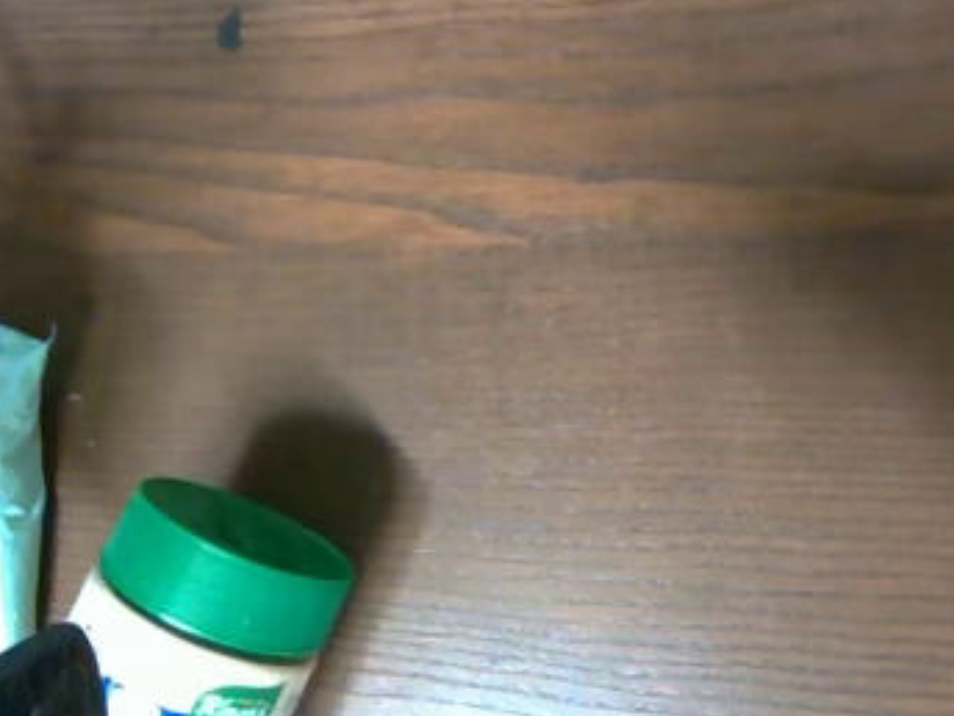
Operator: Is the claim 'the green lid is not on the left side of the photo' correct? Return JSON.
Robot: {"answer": "no"}
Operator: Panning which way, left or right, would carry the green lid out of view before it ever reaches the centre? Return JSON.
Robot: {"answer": "right"}
